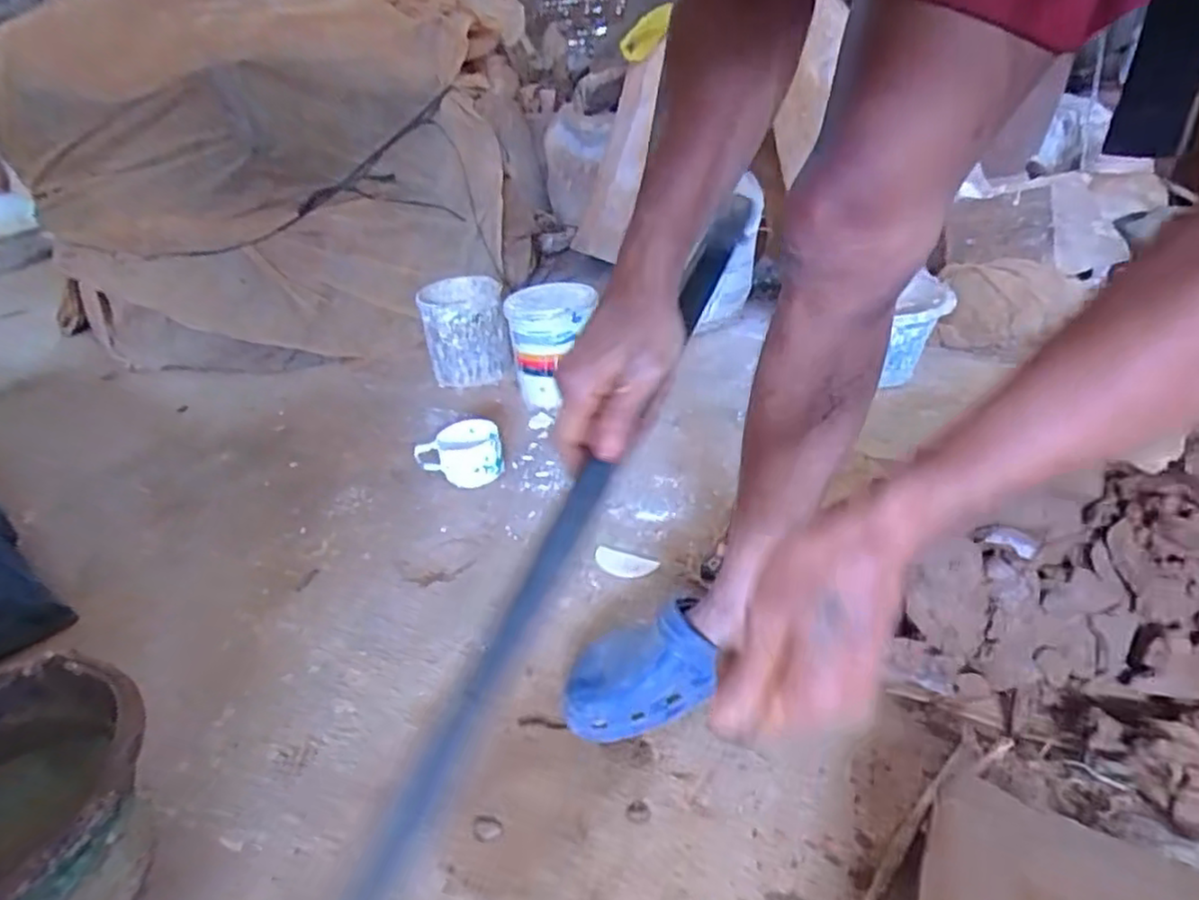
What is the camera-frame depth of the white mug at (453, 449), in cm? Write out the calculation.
Edge pixels: (413, 453), (502, 453)
True size parallel to the image plane: about 14.7 cm
Size in the image = 502 - 413 = 89 px
Focal length: about 680 px
Depth = focal length * true size / size in the image = 680 * 14.7 / 89 = 112.3 cm
